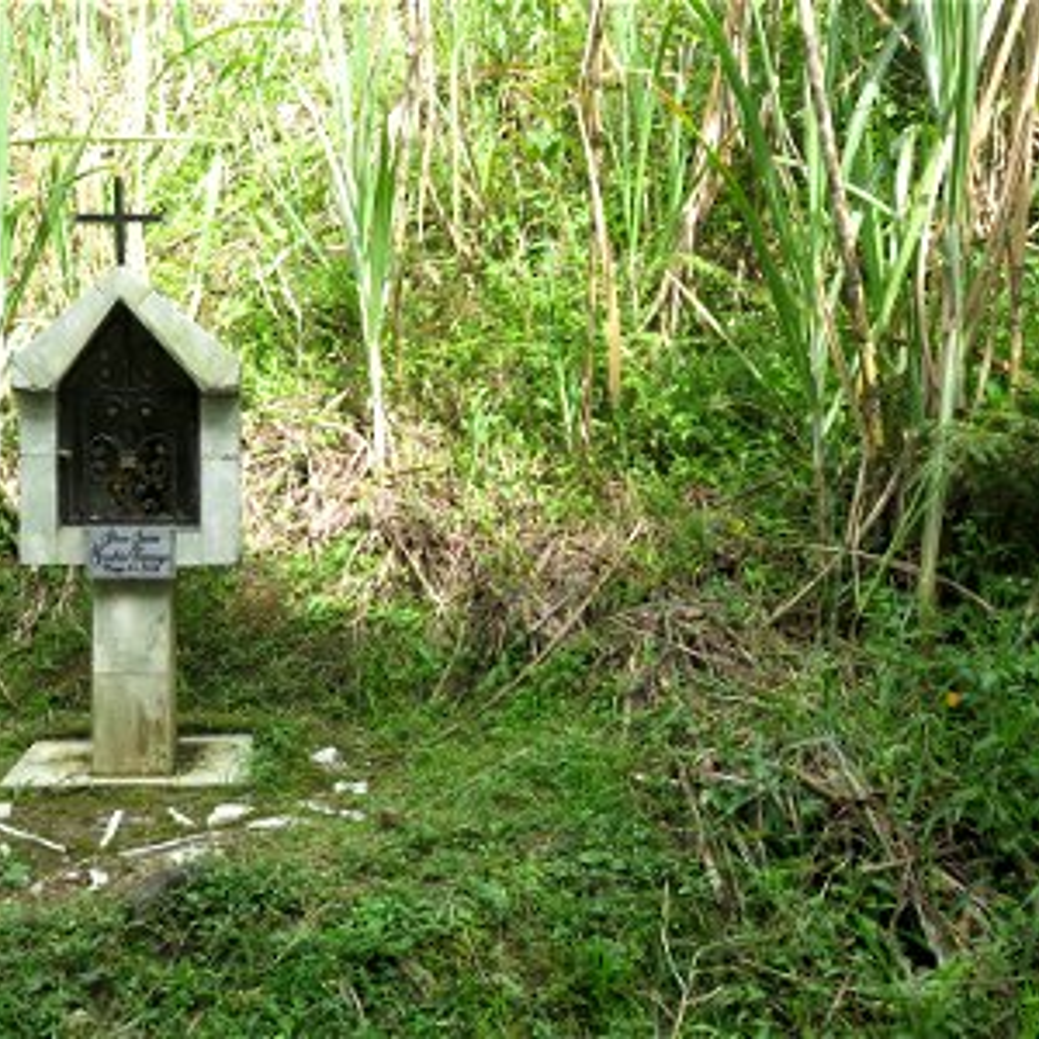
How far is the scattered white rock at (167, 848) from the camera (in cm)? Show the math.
Edges: (122, 858), (215, 837)
Real span ≈ 22.2 cm
Apparent span = √((215 − 122)² + (858 − 837)²) = 95 px
Focal length ≈ 1720 px
Distance from the camera = focal length × real span / apparent span = 1720 × 22.2 / 95 = 401.9 cm
